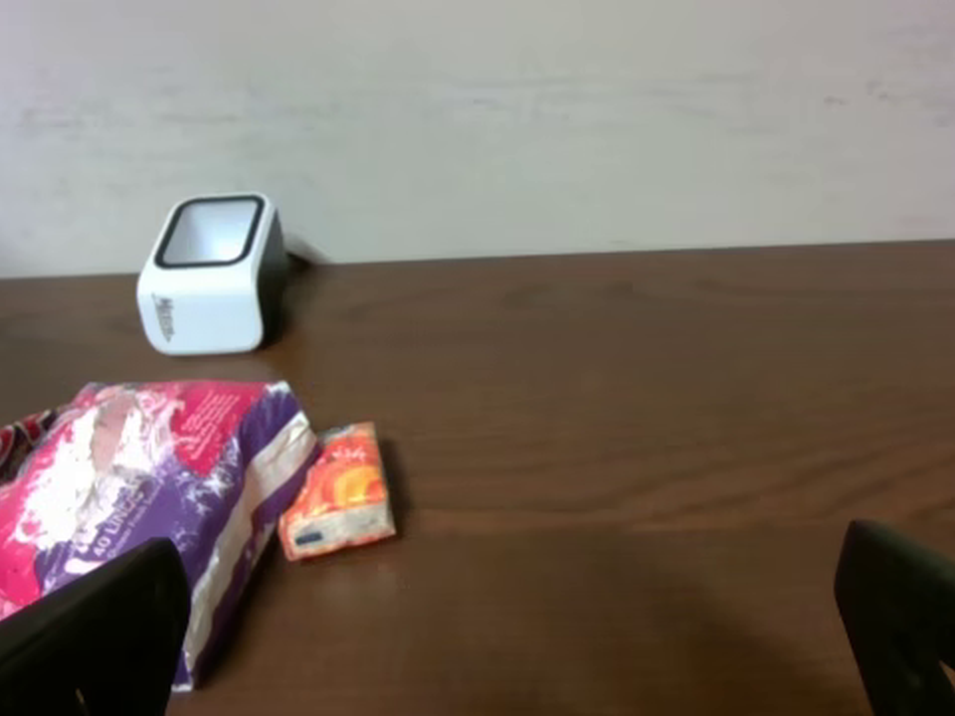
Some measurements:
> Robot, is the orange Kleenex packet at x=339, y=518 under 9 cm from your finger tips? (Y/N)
N
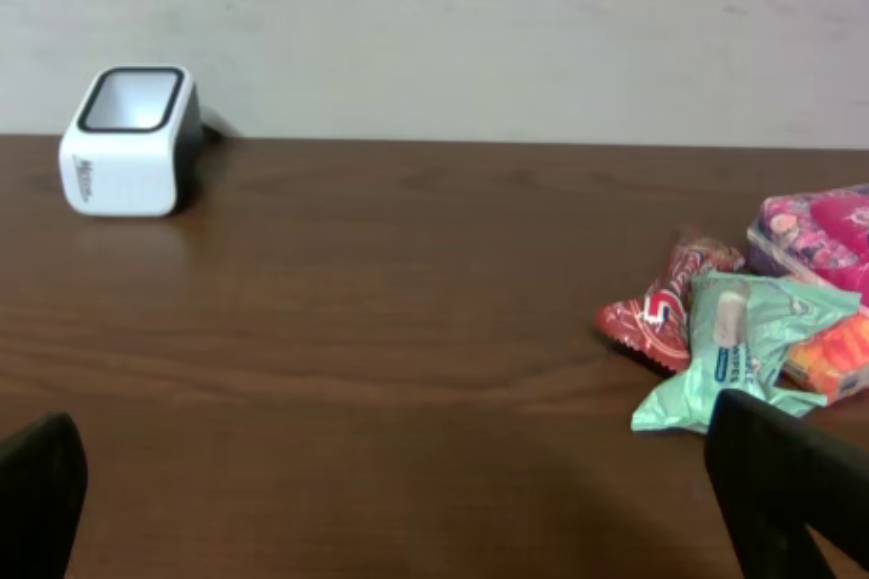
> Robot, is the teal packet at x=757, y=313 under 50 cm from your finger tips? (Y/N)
Y
